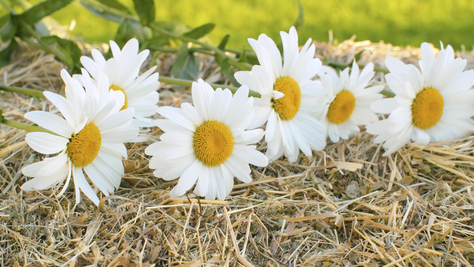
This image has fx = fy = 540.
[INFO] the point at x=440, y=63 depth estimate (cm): 36.1
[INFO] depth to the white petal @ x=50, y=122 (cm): 28.8
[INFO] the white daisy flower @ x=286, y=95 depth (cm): 33.7
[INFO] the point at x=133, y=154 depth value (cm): 36.6
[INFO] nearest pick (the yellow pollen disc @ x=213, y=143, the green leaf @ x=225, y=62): yellow pollen disc
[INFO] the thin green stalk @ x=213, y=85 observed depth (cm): 35.5
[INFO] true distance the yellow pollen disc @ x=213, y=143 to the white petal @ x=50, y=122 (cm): 9.0
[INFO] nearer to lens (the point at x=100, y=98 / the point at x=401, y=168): point at x=100, y=98
